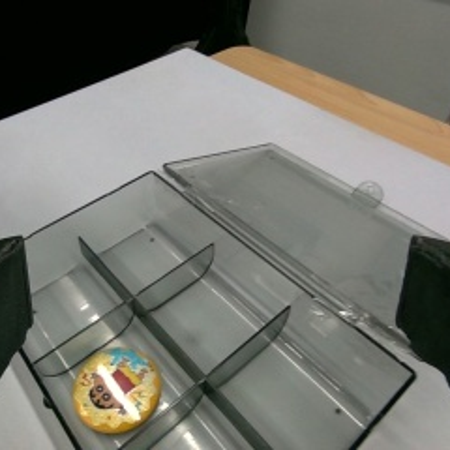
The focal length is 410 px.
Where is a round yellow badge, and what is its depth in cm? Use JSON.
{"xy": [119, 379], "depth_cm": 20.5}
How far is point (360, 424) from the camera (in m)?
0.190
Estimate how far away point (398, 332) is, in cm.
17.8
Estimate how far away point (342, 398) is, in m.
0.199
